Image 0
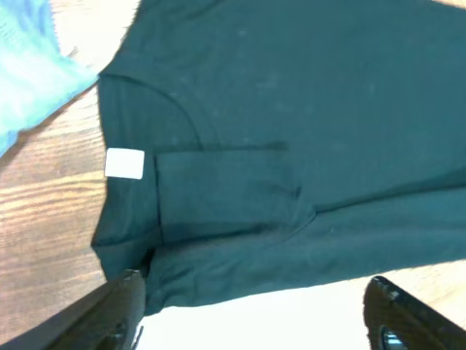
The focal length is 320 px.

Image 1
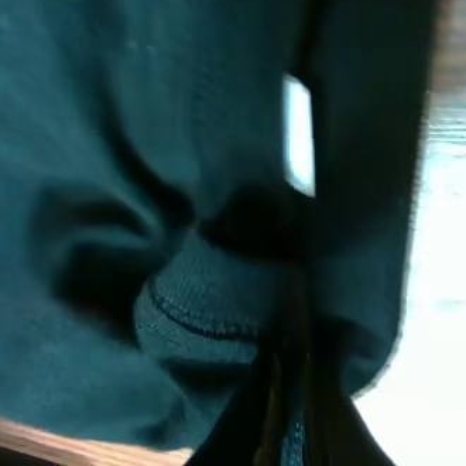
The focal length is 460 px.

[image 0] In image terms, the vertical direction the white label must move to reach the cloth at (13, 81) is up.
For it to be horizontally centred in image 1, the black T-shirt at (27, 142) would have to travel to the right.
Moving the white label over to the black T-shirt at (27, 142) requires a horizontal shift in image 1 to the left.
